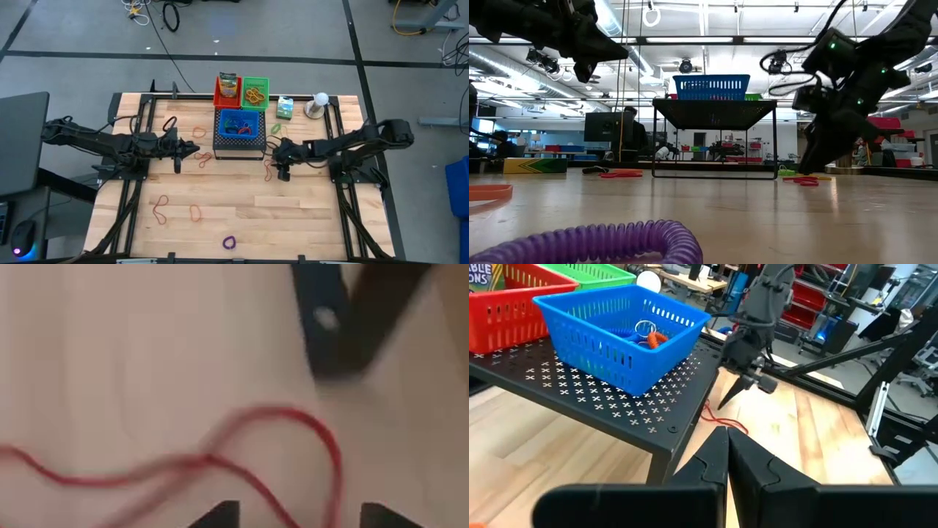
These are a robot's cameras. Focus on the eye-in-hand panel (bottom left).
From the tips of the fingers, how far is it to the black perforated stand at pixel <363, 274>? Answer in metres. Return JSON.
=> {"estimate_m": 0.054}
